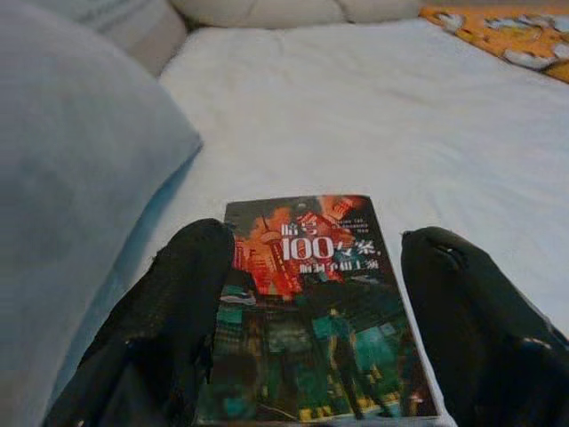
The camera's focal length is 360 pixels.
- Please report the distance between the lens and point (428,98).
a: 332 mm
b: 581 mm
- b
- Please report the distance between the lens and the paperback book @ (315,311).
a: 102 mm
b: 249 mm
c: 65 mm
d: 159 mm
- b
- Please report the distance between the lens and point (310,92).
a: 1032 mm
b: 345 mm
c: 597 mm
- c
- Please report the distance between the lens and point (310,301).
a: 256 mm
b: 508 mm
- a
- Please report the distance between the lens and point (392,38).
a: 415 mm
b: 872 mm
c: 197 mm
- b
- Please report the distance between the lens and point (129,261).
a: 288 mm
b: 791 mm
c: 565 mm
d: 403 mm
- a
